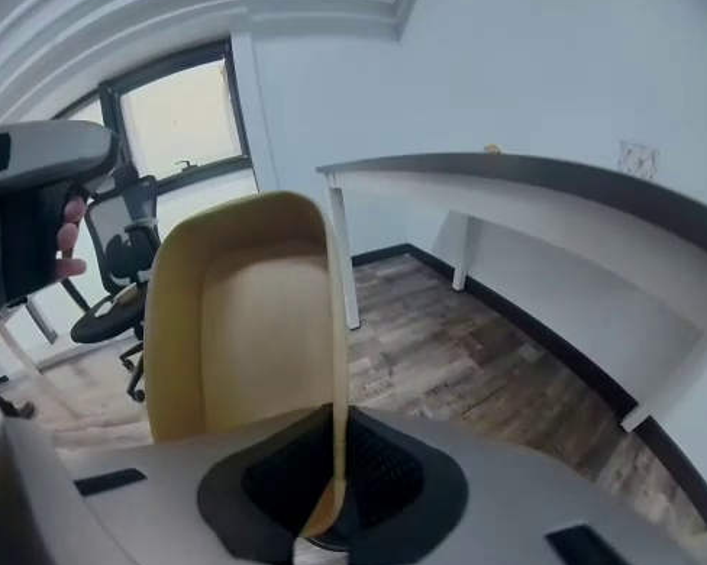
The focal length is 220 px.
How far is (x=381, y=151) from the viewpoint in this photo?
161.6 centimetres

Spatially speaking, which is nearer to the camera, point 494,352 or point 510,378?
point 510,378

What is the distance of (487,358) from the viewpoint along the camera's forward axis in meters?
0.954

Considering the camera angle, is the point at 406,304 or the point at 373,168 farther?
the point at 406,304

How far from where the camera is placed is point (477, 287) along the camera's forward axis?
1360 millimetres

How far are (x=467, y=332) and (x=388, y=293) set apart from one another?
0.591 m

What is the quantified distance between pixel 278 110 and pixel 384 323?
1.554 m

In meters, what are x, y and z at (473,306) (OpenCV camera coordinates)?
(0.758, 0.144, 1.314)

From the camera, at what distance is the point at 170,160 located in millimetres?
1314

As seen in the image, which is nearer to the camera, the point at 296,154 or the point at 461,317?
the point at 461,317

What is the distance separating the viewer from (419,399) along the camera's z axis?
82.1 cm

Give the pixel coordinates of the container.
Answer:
[247, 315]

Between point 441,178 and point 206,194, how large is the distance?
189.3 cm

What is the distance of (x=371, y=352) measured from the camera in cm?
107.3

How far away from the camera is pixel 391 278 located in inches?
67.69

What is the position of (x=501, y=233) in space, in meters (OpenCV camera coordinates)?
(0.818, -0.273, 1.099)

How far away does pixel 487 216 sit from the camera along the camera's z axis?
0.257 m

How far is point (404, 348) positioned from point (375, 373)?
0.699 feet
